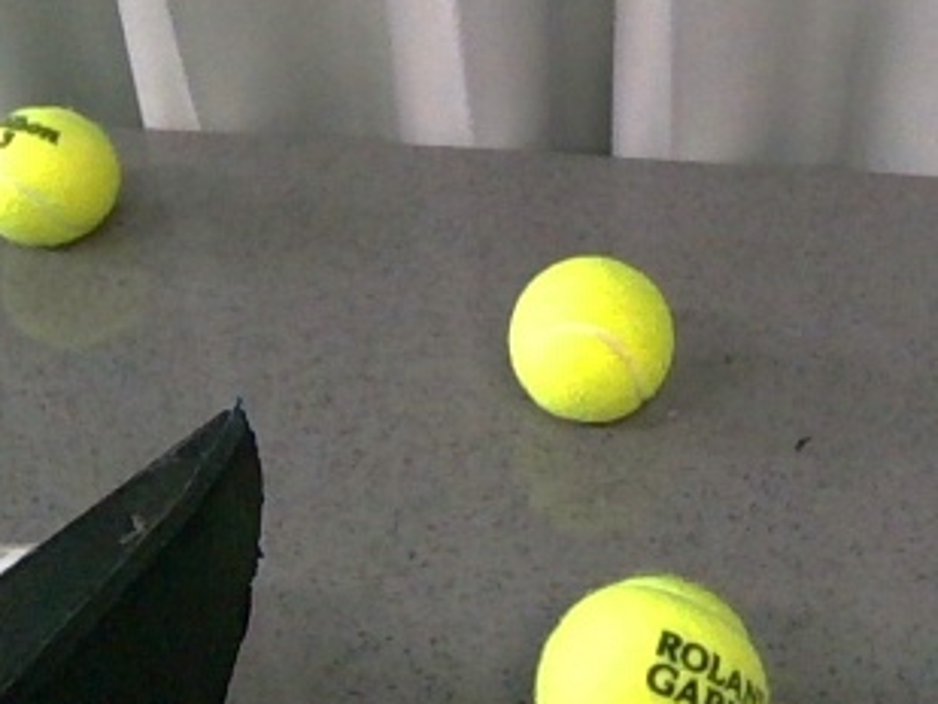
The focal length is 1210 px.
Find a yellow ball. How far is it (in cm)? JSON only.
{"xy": [651, 696], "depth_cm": 32.8}
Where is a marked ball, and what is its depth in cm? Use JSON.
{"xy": [44, 168], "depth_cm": 57.5}
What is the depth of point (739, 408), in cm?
51.7
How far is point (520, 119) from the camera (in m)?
0.709
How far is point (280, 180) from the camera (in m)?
0.674
